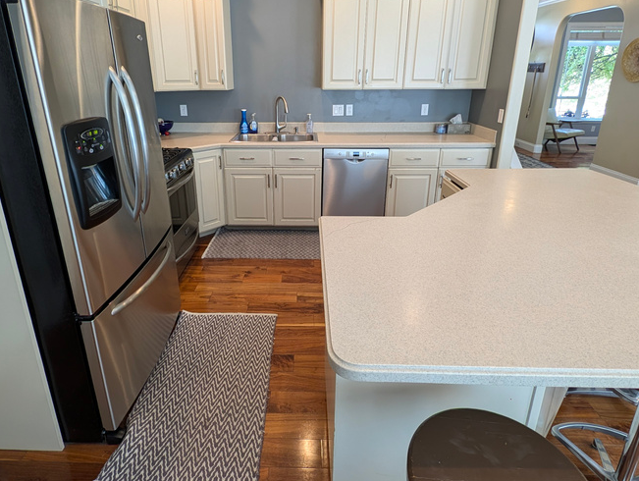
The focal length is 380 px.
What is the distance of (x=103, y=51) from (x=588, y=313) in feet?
5.72

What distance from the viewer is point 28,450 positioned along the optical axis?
63.8 inches

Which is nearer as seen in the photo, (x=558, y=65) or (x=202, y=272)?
(x=202, y=272)

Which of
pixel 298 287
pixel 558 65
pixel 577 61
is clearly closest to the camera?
pixel 298 287

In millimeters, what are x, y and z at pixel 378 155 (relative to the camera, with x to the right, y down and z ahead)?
(502, -768, 3254)

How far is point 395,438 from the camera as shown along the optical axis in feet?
4.36

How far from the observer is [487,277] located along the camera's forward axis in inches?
43.9

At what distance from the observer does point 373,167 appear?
329cm

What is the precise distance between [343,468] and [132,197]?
1.31 metres

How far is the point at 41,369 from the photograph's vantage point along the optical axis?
145 cm

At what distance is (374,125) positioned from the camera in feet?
12.2

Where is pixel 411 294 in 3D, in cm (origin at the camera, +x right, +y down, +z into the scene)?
(23, 13, 102)

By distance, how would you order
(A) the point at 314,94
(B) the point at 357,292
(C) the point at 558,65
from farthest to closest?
(C) the point at 558,65, (A) the point at 314,94, (B) the point at 357,292

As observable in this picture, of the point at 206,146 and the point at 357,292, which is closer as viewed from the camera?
the point at 357,292

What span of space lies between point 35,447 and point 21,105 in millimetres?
1414

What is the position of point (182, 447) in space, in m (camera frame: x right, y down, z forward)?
(-0.59, 0.85, 1.68)

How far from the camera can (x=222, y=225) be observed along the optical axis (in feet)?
11.6

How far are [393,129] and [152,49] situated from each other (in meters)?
2.36

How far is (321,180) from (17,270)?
7.92 ft

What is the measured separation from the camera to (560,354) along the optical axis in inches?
33.0

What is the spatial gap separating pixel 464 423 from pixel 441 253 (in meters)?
0.47

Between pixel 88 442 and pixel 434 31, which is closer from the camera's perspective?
pixel 88 442

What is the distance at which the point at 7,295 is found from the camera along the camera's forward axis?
51.6 inches
